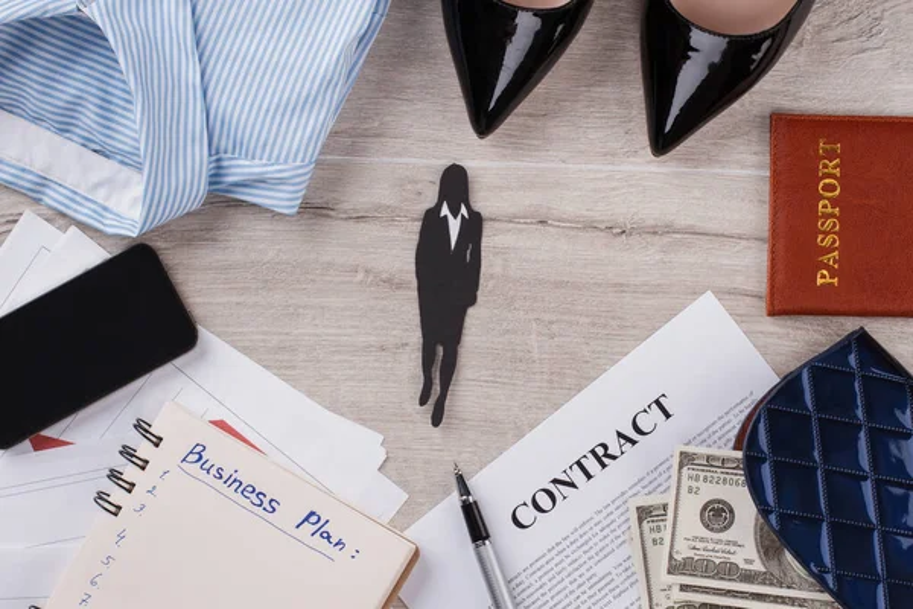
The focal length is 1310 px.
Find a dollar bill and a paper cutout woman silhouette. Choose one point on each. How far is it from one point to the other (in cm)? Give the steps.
Dollar bill: at (726, 532), depth ≈ 64.4 cm
Paper cutout woman silhouette: at (446, 280), depth ≈ 67.2 cm
Difference across the image ≈ 18.5 cm
Depth difference = 67.2 − 64.4 = 2.8 cm
Distance = √(difference across the image² + depth difference²) = √(18.5² + 2.8²) = 18.7 cm
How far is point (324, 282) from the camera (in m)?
0.674
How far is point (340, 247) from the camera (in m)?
0.674
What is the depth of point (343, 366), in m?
0.674
